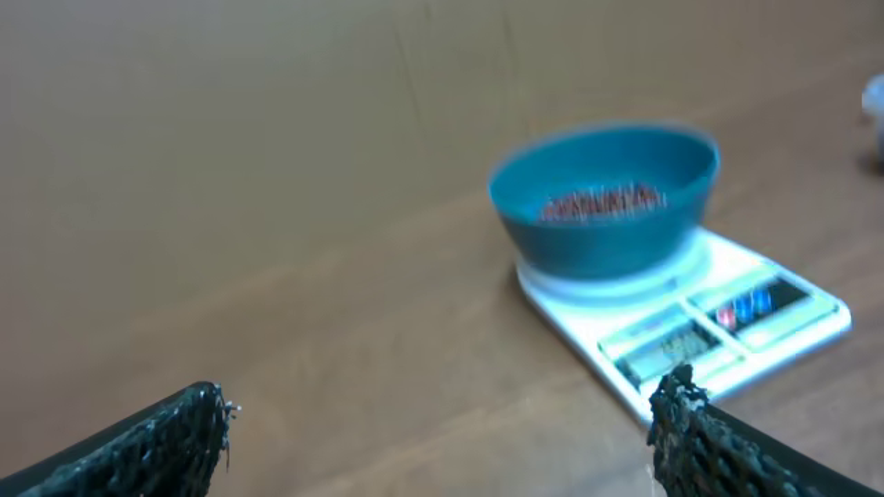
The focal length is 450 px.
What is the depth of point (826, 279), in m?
0.319
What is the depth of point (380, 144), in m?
0.586
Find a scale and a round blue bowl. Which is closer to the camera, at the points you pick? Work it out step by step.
Scale: pixel (720, 311), depth ≈ 29.6 cm
Round blue bowl: pixel (660, 156), depth ≈ 38.0 cm
Compare the depths: 29.6 < 38.0
Closer to the camera: scale
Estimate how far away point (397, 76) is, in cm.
55.9
